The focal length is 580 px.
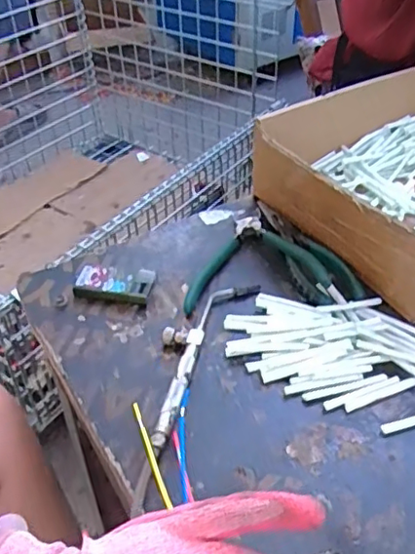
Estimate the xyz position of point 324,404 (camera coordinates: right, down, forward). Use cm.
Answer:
(8.6, 9.2, 42.9)

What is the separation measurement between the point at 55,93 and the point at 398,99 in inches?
43.76

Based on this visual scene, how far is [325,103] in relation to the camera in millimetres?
596

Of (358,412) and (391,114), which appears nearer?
(358,412)

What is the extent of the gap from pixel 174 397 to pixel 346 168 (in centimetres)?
33.1

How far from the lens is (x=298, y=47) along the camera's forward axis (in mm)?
1152

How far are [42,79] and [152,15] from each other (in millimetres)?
344

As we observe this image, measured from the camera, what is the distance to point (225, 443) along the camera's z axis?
0.409 metres

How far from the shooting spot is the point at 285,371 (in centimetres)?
44.6

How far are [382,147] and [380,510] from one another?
1.353 ft

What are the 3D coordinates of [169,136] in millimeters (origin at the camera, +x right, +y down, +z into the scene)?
(-101, -378, 1543)

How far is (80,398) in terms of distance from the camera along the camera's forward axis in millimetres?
437

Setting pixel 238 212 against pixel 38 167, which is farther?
pixel 38 167

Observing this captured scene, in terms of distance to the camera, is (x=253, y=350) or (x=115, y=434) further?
(x=253, y=350)

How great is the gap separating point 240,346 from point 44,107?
4.120 feet

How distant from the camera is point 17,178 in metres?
1.501

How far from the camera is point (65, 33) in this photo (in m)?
1.459

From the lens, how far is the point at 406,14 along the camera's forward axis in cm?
90.4

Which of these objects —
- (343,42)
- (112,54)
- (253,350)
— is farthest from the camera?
(112,54)

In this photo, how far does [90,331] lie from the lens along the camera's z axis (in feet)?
1.598

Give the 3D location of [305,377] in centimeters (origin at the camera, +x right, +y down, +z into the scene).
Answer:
(7.4, 7.5, 44.1)

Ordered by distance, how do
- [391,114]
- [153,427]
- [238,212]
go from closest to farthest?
1. [153,427]
2. [238,212]
3. [391,114]

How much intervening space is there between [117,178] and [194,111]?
0.844ft
